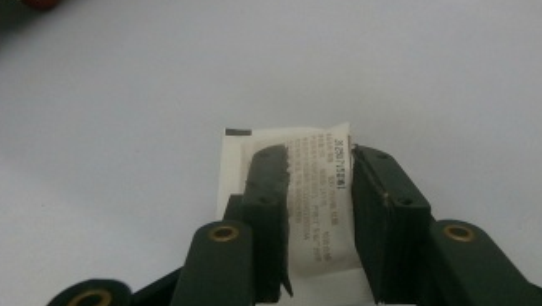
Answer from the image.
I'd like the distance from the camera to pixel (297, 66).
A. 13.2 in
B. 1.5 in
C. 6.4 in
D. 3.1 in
C. 6.4 in
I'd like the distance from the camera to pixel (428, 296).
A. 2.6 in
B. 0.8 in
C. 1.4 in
A. 2.6 in
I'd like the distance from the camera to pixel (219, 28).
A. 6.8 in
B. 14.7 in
A. 6.8 in
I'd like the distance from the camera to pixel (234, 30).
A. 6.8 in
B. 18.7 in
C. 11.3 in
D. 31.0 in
A. 6.8 in
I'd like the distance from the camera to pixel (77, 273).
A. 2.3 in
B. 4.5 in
B. 4.5 in
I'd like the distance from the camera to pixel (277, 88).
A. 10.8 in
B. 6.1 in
B. 6.1 in
